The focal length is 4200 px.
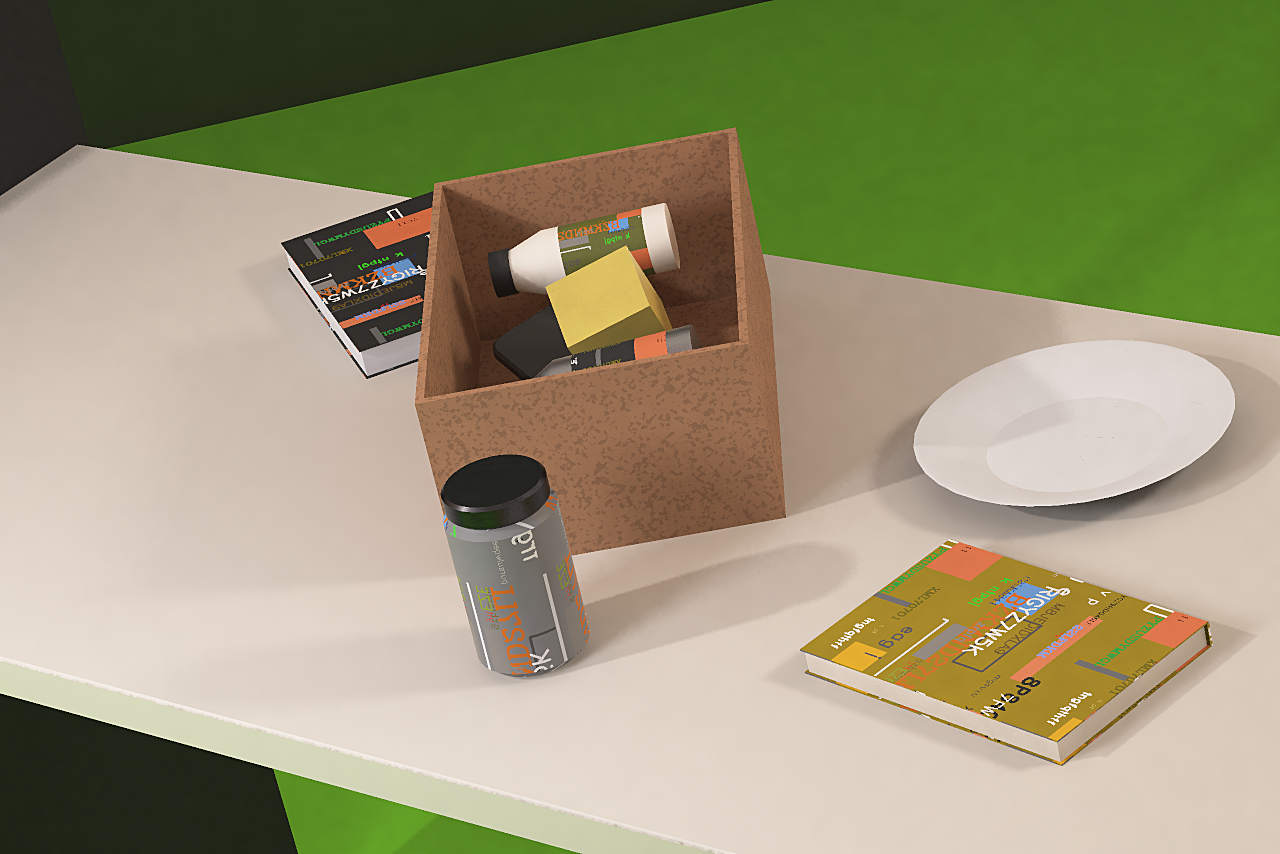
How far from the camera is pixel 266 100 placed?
5.126m

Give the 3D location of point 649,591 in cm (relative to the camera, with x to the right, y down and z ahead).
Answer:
(0.6, 9.7, 246.6)

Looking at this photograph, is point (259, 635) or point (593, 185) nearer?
point (259, 635)

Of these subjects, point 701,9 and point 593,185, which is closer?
point 593,185

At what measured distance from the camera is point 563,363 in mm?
2517

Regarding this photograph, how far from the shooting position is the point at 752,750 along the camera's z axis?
2298 millimetres

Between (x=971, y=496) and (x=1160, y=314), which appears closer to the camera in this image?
(x=971, y=496)

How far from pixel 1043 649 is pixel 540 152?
8.646 ft

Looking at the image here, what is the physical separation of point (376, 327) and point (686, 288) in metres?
0.209

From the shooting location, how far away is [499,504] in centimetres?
235.4

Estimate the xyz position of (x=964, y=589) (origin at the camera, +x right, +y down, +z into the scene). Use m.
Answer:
(0.183, 0.092, 2.367)

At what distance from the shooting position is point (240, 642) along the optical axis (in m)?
2.511

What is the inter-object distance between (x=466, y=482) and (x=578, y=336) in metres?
0.202

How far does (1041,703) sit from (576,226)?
22.11 inches

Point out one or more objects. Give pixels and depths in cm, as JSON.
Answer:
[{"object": "book", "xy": [1007, 650], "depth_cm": 230.3}, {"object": "plate", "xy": [1074, 423], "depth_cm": 252.9}]

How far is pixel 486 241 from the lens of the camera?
9.014ft

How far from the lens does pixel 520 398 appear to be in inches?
97.19

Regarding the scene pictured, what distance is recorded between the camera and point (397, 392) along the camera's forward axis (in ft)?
9.024
